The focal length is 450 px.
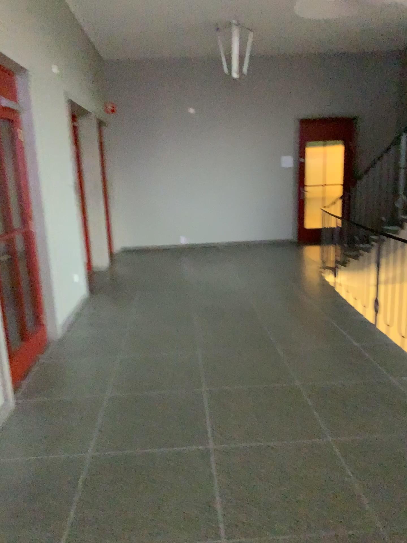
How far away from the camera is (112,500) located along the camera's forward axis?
7.13 feet

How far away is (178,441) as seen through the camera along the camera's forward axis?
2.63 meters

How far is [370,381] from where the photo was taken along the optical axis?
3.27 m

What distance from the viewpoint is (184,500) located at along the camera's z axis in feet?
7.09

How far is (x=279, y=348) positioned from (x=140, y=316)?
1662mm

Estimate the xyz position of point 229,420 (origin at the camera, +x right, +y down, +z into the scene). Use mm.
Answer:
(166, 975, 2840)

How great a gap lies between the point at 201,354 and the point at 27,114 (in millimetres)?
2480

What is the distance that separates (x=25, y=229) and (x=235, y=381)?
207 centimetres

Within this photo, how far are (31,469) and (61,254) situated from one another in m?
2.59

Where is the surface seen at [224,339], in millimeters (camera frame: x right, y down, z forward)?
(204, 683, 4160)

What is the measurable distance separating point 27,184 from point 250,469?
2816 mm

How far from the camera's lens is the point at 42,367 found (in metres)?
3.67

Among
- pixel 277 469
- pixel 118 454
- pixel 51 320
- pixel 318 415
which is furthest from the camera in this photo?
pixel 51 320

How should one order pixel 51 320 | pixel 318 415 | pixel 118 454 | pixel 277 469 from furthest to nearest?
pixel 51 320, pixel 318 415, pixel 118 454, pixel 277 469

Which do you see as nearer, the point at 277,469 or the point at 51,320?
the point at 277,469

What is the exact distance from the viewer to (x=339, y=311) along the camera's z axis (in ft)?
15.7

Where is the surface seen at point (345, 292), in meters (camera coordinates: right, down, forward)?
(1.57, 0.30, 4.94)

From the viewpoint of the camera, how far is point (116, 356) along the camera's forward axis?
3859 mm

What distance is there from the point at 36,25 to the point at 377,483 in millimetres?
4343

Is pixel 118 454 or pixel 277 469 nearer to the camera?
pixel 277 469

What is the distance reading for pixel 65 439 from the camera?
267 cm

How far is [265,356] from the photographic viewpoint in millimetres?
3768
